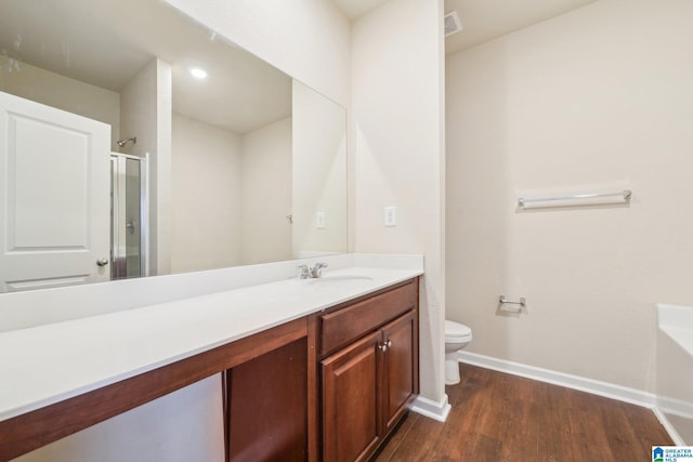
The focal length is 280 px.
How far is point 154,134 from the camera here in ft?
3.33

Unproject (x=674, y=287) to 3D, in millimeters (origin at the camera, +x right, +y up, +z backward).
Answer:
(1885, -324, -1604)

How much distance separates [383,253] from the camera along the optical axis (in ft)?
5.91

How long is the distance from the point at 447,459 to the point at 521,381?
40.5 inches

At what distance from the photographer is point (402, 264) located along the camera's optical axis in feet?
5.56

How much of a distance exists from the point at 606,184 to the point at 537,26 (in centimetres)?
123

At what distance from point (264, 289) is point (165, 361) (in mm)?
684

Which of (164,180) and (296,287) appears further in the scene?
(296,287)

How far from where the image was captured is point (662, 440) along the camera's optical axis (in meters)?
1.37

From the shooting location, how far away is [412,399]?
157cm

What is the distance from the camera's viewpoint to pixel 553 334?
76.4 inches

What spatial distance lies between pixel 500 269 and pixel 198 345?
2.15 m

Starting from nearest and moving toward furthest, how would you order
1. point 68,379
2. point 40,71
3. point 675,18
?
point 68,379 → point 40,71 → point 675,18

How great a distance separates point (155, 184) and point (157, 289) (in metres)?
0.38

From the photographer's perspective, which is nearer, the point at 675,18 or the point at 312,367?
the point at 312,367

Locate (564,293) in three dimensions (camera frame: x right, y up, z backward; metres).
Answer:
(1.50, -0.43, -1.91)

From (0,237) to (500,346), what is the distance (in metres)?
2.64

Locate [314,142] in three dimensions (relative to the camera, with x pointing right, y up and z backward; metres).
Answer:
(-0.20, 0.56, -1.75)

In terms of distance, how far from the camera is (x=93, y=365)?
508 mm

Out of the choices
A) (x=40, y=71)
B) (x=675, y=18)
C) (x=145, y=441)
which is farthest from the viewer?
(x=675, y=18)

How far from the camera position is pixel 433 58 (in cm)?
161

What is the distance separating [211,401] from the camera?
1074mm

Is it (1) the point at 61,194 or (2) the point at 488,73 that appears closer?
(1) the point at 61,194
